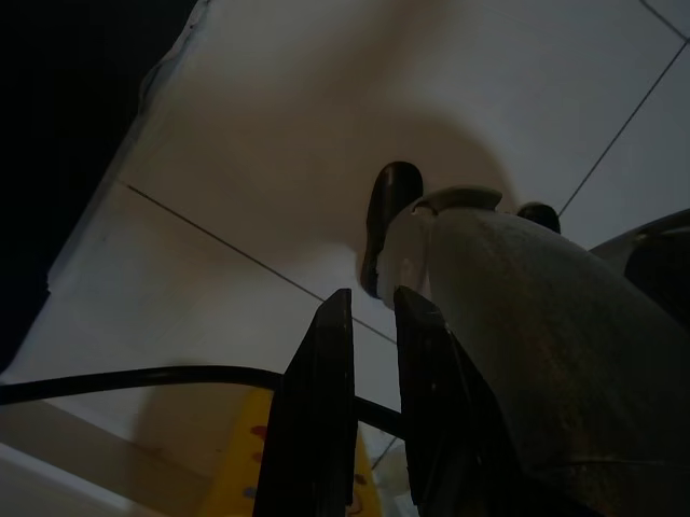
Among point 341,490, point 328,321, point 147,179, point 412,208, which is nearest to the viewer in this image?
point 341,490

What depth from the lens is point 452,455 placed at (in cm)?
7.0

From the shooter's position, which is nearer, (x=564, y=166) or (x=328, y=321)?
(x=328, y=321)

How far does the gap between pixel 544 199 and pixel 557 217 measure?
3.1 centimetres

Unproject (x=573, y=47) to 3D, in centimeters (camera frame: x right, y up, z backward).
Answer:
(29.0, 26.9, -54.2)

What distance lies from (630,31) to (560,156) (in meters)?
0.170

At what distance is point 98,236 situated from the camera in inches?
21.58

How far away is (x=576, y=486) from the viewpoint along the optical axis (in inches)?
3.00

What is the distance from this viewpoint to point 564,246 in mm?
147

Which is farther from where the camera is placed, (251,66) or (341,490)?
(251,66)

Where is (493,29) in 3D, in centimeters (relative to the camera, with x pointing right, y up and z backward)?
(18.4, 28.5, -53.0)

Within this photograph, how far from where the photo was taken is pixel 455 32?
526 millimetres

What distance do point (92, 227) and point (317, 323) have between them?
0.553 meters

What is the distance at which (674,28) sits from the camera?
0.565 metres

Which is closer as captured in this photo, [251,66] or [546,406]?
[546,406]

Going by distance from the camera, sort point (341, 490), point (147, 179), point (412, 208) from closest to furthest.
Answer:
point (341, 490) → point (412, 208) → point (147, 179)

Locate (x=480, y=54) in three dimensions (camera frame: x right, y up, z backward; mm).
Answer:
(169, 257, -536)

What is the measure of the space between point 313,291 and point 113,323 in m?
0.273

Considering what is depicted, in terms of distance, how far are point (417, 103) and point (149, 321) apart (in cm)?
45.9

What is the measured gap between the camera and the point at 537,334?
110 mm

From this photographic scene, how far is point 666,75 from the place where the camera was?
570 mm

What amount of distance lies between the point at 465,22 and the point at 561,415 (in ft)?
1.814

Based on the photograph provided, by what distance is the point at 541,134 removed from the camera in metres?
0.570
